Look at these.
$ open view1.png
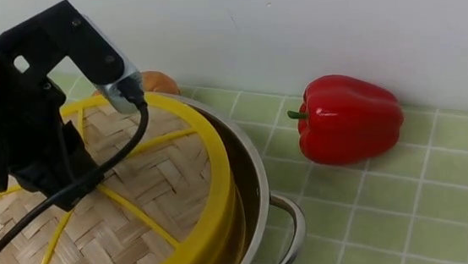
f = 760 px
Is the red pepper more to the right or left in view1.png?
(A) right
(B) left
A
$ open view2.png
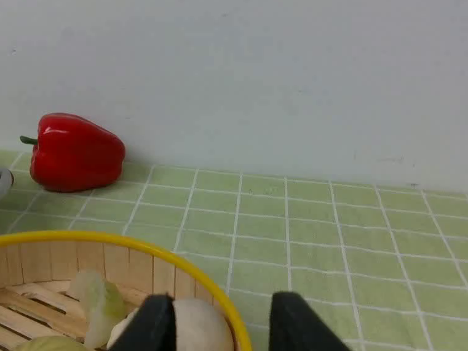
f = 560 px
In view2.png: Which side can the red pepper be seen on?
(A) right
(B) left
B
